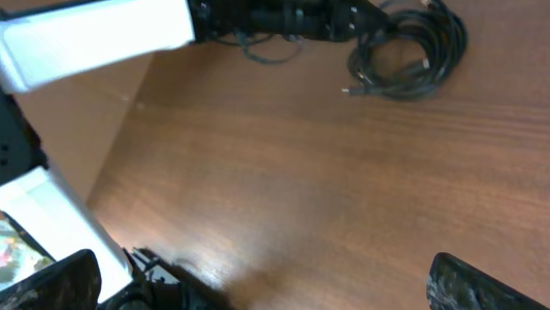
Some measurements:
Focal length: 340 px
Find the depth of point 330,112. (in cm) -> The depth is 52.6cm.
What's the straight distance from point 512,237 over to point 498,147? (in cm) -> I'd say 9.6cm.
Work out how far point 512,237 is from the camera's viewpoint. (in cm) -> The camera is 33.4cm from point 512,237.
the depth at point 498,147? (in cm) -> Roughly 37.0cm.
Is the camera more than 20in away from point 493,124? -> nope
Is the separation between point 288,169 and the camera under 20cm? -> nope
